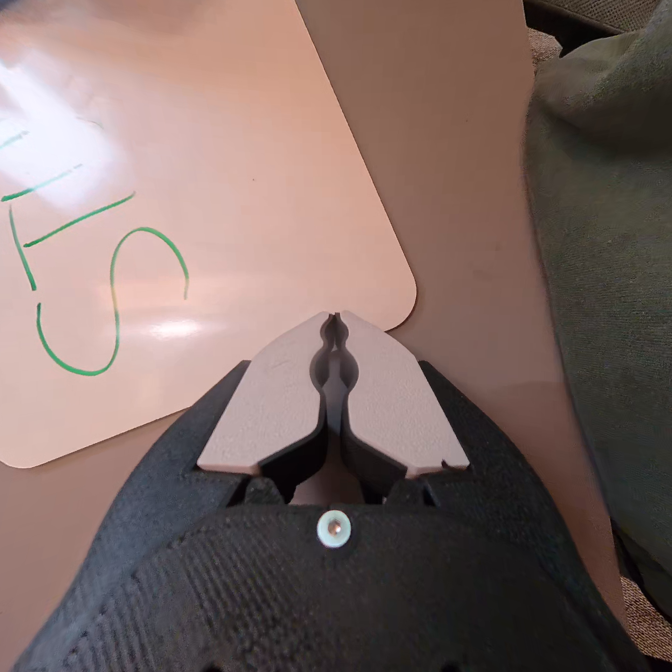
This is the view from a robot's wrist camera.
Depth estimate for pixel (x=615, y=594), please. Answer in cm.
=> 13.4
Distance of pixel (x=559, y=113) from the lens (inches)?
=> 5.7
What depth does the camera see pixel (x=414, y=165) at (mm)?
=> 159
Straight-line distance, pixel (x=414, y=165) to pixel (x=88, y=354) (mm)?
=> 204
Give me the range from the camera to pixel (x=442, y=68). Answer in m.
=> 0.166
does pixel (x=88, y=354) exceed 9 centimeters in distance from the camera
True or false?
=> true
